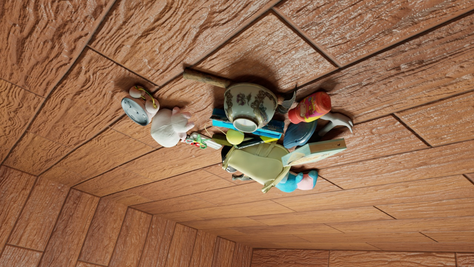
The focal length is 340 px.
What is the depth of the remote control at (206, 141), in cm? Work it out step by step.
Edge pixels: (191, 133), (221, 147)
True size parallel to the image plane ≈ 13.3 cm
Apparent size = √((221 - 191)² + (147 - 133)²) = 33 px
Distance from the camera = focal length × true size / apparent size = 340 × 13.3 / 33 = 137.0 cm
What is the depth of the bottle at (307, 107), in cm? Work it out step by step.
Edge pixels: (289, 120), (329, 96)
True size parallel to the image plane ≈ 13.5 cm
Apparent size = √((329 - 289)² + (120 - 96)²) = 47 px
Distance from the camera = focal length × true size / apparent size = 340 × 13.5 / 47 = 97.7 cm
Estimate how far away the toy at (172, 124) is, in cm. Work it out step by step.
Edge pixels: (151, 126), (194, 126)
True size parallel to the image plane ≈ 15.2 cm
Apparent size = 194 - 151 = 43 px
Distance from the camera = focal length × true size / apparent size = 340 × 15.2 / 43 = 120.2 cm
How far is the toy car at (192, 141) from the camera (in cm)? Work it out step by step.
Edge pixels: (182, 140), (200, 145)
True size parallel to the image plane ≈ 7.8 cm
Apparent size = √((200 - 182)² + (145 - 140)²) = 19 px
Distance from the camera = focal length × true size / apparent size = 340 × 7.8 / 19 = 139.6 cm
